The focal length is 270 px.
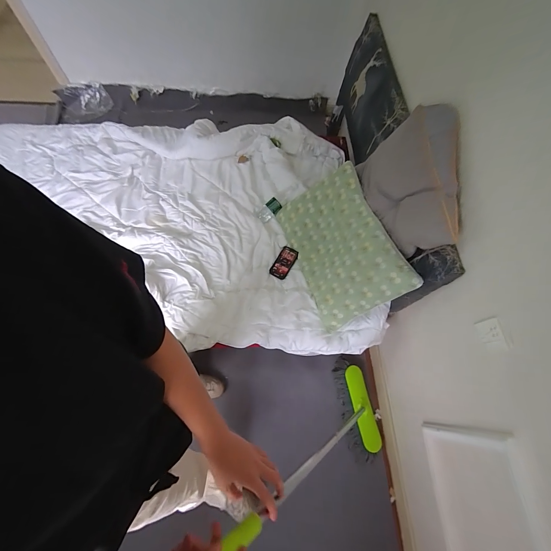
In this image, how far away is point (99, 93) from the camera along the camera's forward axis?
2085mm

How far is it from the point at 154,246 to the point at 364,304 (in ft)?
2.96

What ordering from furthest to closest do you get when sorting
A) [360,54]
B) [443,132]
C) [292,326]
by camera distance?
[360,54] → [292,326] → [443,132]

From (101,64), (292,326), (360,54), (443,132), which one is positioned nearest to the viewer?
(443,132)

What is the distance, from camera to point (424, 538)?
99.0 centimetres

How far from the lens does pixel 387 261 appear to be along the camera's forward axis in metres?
0.89

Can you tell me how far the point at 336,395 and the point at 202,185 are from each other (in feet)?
3.97

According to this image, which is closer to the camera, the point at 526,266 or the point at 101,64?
the point at 526,266

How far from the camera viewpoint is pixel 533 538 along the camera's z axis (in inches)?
31.04

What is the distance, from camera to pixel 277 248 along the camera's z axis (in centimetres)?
119.6

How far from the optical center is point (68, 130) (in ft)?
4.97

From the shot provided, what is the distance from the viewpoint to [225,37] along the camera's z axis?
162.2 cm

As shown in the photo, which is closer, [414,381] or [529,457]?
[529,457]

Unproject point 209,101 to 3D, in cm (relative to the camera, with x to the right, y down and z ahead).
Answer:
(-51.2, -134.1, 208.6)

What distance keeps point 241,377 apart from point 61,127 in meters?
1.70

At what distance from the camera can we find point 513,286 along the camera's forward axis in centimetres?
88.7

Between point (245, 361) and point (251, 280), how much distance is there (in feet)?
1.52

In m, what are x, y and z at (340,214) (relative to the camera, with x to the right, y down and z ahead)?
(0.255, -0.239, 1.065)

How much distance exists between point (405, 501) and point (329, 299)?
2.871ft

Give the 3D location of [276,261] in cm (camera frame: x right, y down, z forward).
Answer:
(0.5, -6.3, 118.7)

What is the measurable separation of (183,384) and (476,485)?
1128mm

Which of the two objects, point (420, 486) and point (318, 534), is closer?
point (420, 486)

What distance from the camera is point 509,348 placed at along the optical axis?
907mm
